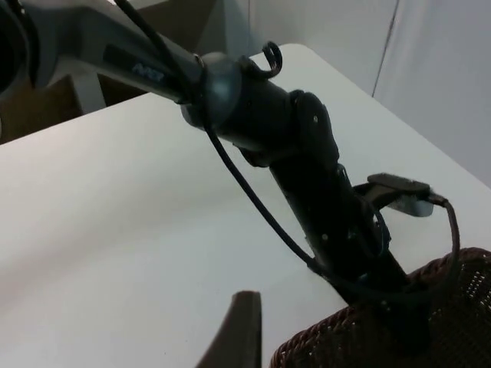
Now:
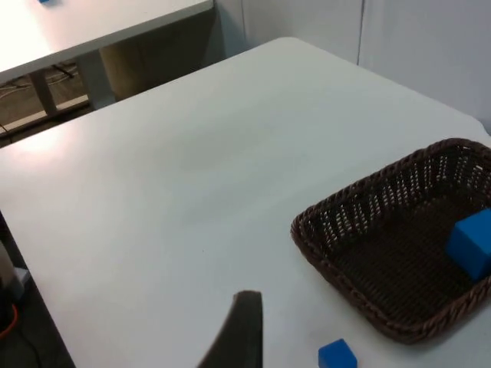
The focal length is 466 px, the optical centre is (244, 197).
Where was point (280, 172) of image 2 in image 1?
[268, 244]
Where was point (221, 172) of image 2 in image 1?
[200, 235]
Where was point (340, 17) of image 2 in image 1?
[360, 39]
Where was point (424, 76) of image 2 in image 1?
[448, 132]
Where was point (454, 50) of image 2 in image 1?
[490, 117]
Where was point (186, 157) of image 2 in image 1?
[162, 208]
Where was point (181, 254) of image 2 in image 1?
[140, 355]
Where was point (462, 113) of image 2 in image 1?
[485, 184]
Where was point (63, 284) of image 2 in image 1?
out of view
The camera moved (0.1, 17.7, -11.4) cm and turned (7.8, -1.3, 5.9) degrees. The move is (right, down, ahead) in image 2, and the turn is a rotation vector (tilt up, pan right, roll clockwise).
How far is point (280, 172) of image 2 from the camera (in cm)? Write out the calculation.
Same point in image 1: (268, 244)
Lens distortion: small
Corrected for the turn = (268, 244) rotated by (-7.8, 1.3, -5.9) degrees = (287, 306)
Disparity in y = 306 - 172 = 134 px
Pixels from centre = 306 - 197 = 109 px
Depth = (focal length × move down - pixels from centre × move ahead) / disparity = (466 × 17.7 - 109 × (-11.4)) / 134 = (8248.2 - (-1242.6)) / 134 = 9490.8 / 134 = 70.8 cm
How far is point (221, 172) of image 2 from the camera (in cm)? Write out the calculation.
Same point in image 1: (200, 235)
Lens distortion: small
Corrected for the turn = (200, 235) rotated by (-7.8, 1.3, -5.9) degrees = (217, 304)
Disparity in y = 304 - 172 = 132 px
Pixels from centre = 304 - 197 = 107 px
Depth = (focal length × move down - pixels from centre × move ahead) / disparity = (466 × 17.7 - 107 × (-11.4)) / 132 = (8248.2 - (-1219.8)) / 132 = 9468 / 132 = 71.7 cm
